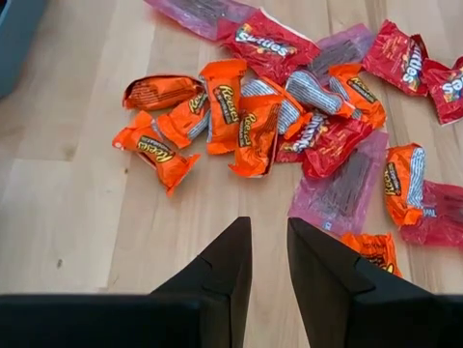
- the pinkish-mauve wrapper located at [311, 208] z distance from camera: 0.26 metres.
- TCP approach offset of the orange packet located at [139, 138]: 0.15 metres.
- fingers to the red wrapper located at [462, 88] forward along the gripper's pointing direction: 0.22 metres.
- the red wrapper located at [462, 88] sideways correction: Right 0.20 metres.
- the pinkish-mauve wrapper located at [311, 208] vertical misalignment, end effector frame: Down 0.06 metres.
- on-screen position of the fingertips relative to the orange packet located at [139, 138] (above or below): Below.
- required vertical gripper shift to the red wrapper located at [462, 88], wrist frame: Up 0.03 metres.
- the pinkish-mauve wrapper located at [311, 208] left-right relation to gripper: Right.
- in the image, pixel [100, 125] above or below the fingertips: Above.
